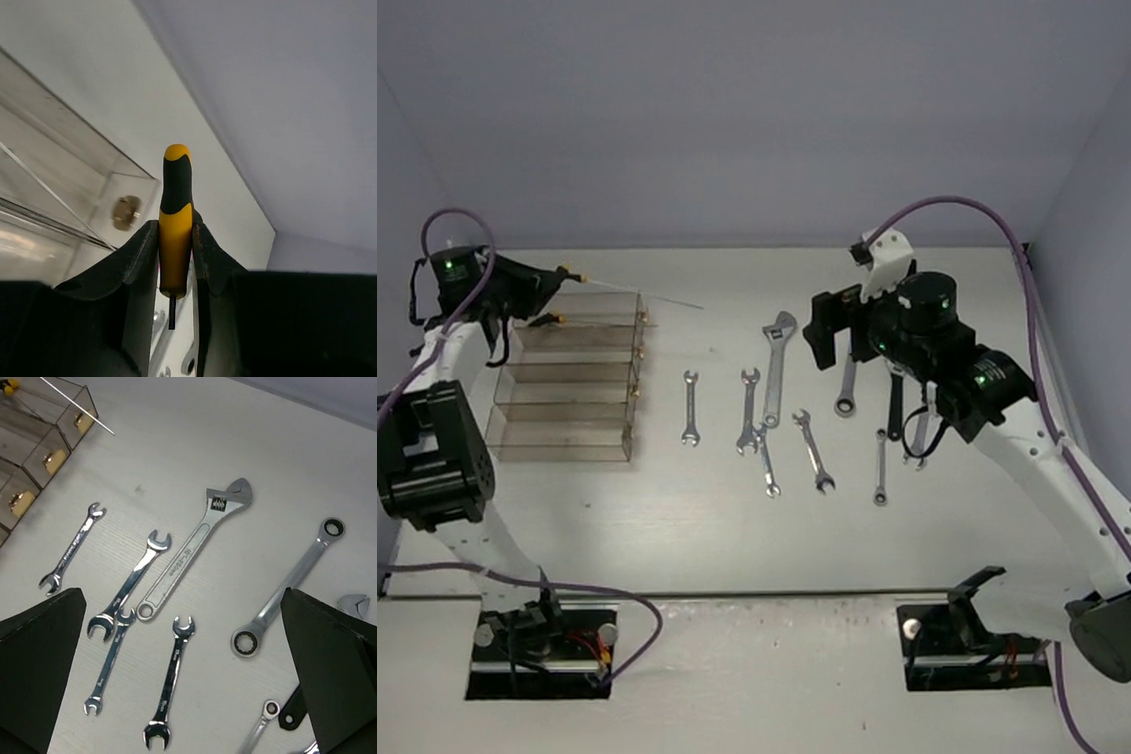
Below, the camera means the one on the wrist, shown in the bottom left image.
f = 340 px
Horizontally speaking, is the adjustable wrench at [196, 546] right of the tool tip?
yep
Would moving the gripper 400 mm in its pointing direction leave it still before the adjustable wrench at [196, 546]?
nope
